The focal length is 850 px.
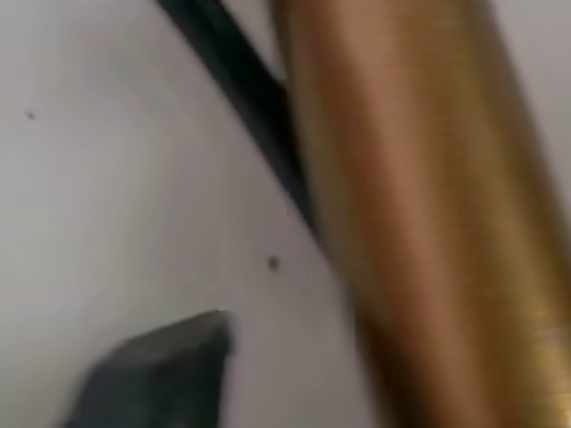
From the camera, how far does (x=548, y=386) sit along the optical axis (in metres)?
0.082

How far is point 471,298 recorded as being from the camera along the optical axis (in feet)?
0.279

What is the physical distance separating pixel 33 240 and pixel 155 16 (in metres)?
0.040

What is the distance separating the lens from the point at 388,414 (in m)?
0.088

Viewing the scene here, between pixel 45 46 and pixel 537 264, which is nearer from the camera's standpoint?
pixel 537 264

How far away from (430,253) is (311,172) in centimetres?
2.0

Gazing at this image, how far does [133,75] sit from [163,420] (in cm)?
7.2

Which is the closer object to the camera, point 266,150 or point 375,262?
point 375,262

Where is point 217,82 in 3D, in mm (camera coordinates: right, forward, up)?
(-10, 127, 19)

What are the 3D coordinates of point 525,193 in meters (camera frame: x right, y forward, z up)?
(0.026, 0.091, 0.002)

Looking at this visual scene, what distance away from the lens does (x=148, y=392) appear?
7.6 centimetres

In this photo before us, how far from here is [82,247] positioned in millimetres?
124

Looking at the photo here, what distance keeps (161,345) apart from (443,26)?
47 millimetres

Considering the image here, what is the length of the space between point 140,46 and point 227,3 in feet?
0.050

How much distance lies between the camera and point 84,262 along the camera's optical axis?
0.123m

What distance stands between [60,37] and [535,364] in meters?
0.091

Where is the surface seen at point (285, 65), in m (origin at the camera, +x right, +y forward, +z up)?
(0.000, 0.104, 0.018)

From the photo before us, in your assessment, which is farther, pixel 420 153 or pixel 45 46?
pixel 45 46

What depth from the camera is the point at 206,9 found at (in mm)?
126

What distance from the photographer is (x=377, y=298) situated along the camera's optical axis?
0.090m

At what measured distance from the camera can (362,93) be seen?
0.308ft
